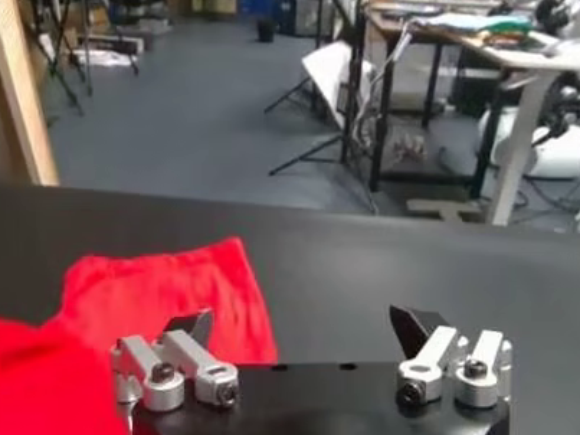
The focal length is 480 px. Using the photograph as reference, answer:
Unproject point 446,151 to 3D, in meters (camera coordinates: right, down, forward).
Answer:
(0.946, -0.396, 2.868)

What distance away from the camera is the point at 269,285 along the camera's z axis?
38.0 cm

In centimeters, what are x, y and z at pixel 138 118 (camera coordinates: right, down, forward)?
(-100.5, -65.4, 311.0)

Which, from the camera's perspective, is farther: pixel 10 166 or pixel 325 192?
pixel 325 192

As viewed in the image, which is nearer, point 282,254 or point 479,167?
point 282,254

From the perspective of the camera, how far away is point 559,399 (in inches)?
11.79

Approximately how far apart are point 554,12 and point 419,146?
900 millimetres

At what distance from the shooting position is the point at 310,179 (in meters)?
2.45

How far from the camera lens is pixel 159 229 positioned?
44.3cm

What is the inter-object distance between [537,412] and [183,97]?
11.627 feet

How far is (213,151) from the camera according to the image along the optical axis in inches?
106.55

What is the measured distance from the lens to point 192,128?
300.5 cm

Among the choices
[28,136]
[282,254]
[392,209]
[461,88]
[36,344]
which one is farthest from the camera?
[461,88]

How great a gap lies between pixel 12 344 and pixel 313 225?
0.880ft

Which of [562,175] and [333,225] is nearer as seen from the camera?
[333,225]

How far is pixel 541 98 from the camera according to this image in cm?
139.6

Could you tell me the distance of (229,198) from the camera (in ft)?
7.40

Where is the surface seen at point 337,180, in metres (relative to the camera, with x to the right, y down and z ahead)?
(0.242, -0.189, 2.438)

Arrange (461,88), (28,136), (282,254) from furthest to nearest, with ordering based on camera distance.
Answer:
(461,88) > (28,136) > (282,254)

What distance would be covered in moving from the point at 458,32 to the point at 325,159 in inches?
46.69

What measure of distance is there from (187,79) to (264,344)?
155.28 inches

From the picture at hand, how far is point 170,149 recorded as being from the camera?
2723 millimetres

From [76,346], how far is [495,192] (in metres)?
1.55
